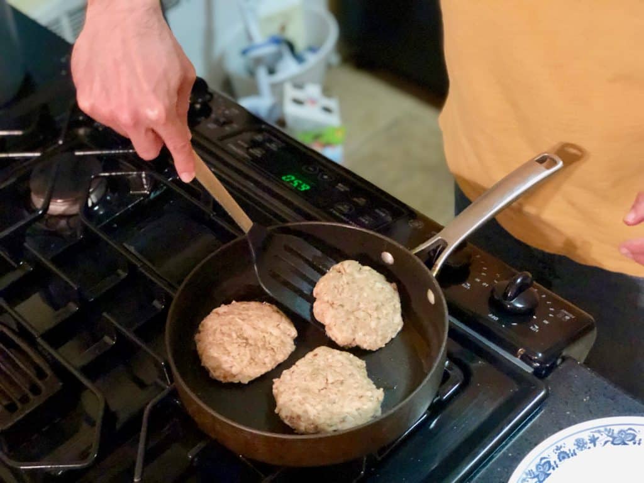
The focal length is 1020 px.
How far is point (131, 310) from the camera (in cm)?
104.3
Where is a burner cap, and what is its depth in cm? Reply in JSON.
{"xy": [66, 183], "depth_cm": 113.2}
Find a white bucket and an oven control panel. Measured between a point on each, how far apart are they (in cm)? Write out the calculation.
White bucket: at (303, 72), depth ≈ 224.7 cm
Oven control panel: at (377, 210), depth ≈ 111.2 cm
Gap in the image plane ≈ 35.4 cm
Depth gap = 224.7 - 111.2 = 113.5 cm
Total distance = √(gap in the image plane² + depth gap²) = √(35.4² + 113.5²) = 118.9 cm
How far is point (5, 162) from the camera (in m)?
1.191
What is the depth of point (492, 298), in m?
1.019
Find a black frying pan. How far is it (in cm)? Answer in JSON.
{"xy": [384, 366], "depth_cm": 100.7}
